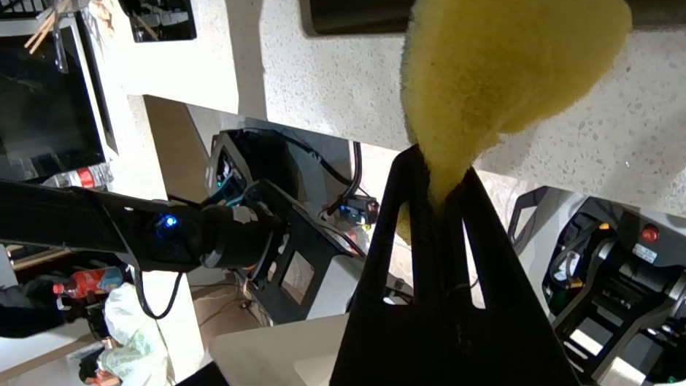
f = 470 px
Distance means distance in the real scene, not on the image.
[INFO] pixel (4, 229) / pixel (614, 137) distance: 506 mm
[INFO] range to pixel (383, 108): 410 mm
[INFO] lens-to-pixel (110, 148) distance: 1389 mm
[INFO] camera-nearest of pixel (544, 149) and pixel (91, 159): pixel (544, 149)
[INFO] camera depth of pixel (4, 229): 454 mm
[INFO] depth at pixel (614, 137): 250 mm
